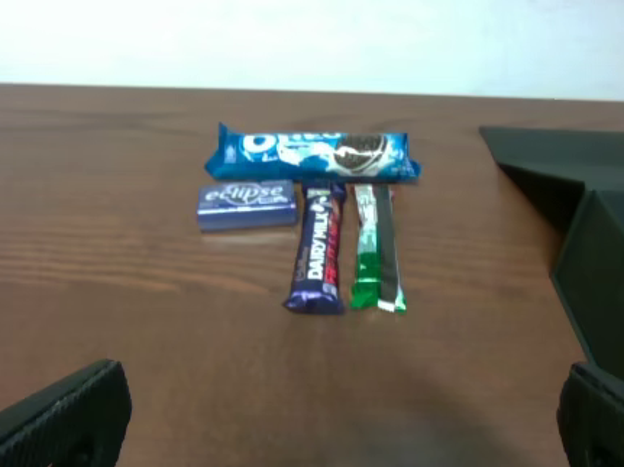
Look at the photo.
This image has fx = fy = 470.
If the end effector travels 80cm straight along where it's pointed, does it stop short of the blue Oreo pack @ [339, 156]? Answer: Nope.
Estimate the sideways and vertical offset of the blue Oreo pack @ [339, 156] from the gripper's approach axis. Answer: Left 0.2cm, down 5.8cm.
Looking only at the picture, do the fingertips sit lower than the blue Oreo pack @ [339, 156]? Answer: Yep.
